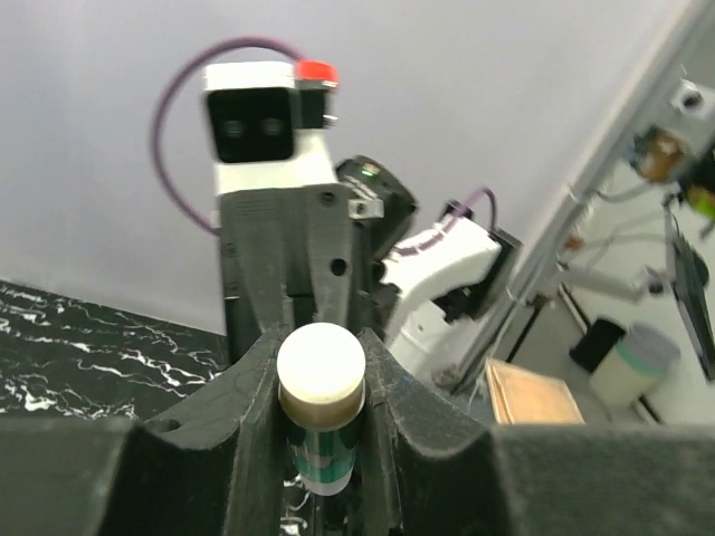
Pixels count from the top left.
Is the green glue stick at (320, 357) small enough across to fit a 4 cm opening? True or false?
true
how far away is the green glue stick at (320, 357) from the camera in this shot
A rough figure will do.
Close to 9 cm.
